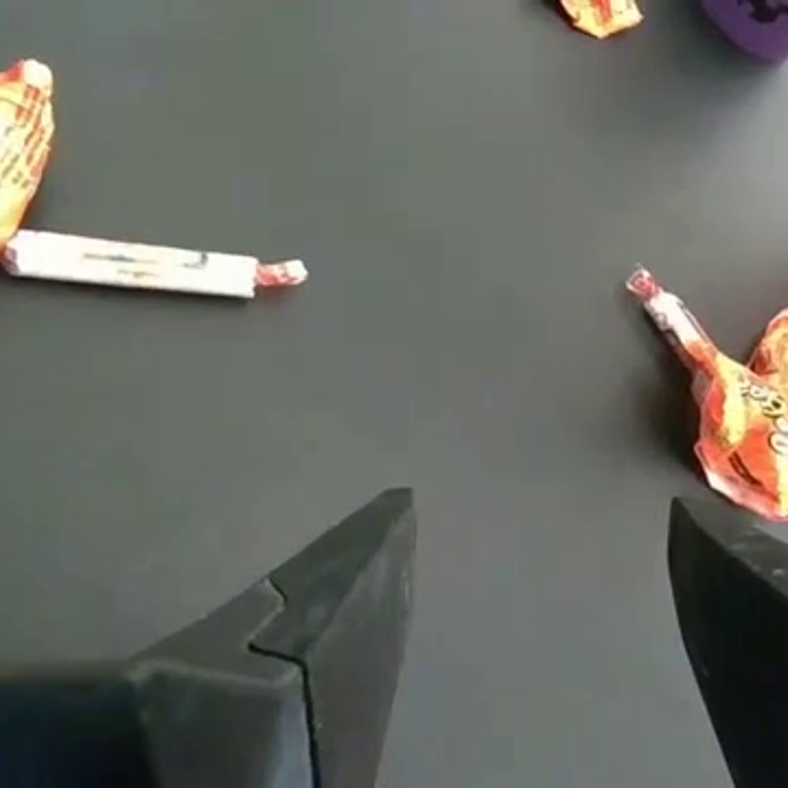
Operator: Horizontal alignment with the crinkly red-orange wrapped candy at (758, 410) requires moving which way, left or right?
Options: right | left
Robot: right
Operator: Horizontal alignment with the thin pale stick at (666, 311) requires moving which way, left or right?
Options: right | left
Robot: right
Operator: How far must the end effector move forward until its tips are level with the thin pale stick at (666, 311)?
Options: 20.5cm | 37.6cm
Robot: 20.5cm
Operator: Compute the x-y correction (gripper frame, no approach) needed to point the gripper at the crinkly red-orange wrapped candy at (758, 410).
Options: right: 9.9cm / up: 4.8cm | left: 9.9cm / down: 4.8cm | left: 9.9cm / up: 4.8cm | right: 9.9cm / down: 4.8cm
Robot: right: 9.9cm / down: 4.8cm
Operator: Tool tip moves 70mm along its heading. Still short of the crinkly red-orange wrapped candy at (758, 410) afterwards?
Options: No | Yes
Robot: Yes
